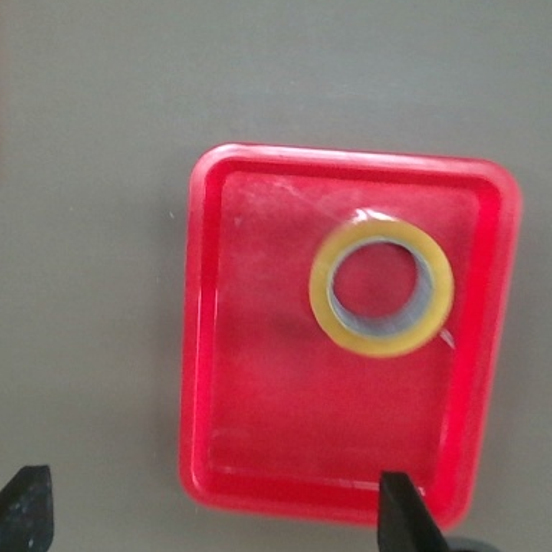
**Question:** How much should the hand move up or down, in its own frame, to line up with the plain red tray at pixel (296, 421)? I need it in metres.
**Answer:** Down 0.114 meters.

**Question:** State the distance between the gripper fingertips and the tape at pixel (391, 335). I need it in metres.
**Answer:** Approximately 0.317 meters.

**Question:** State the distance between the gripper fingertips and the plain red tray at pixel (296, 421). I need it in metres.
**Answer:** Approximately 0.370 meters.

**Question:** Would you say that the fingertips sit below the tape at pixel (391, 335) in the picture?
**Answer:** Yes.

